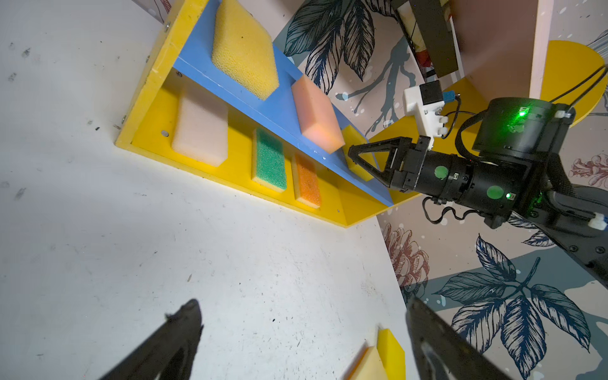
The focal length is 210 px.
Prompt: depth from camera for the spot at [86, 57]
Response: Depth: 26.9 centimetres.

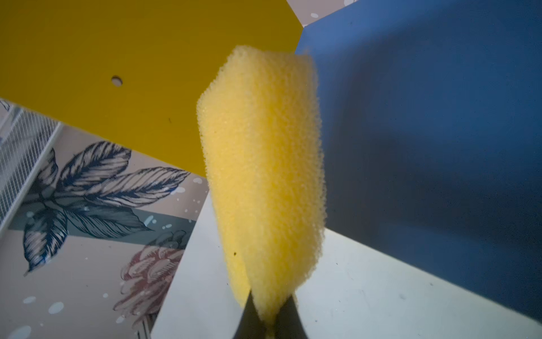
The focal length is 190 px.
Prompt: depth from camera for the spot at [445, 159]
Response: Depth: 9.9 centimetres.

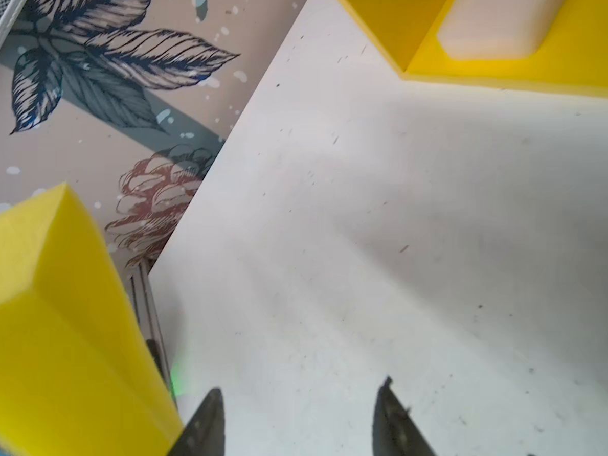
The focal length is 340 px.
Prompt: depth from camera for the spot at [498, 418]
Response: Depth: 19.2 centimetres.

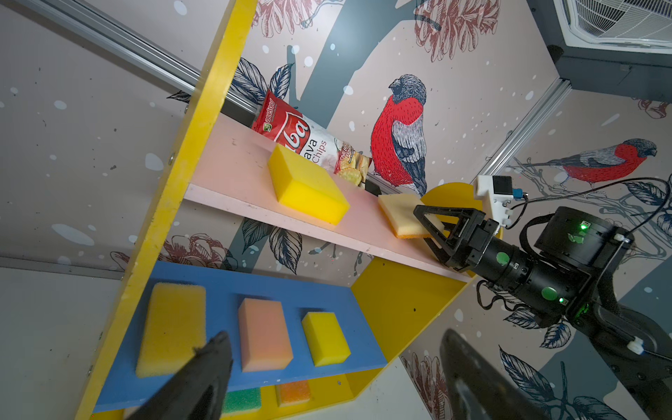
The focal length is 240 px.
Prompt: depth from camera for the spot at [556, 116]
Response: Depth: 70.7 centimetres.

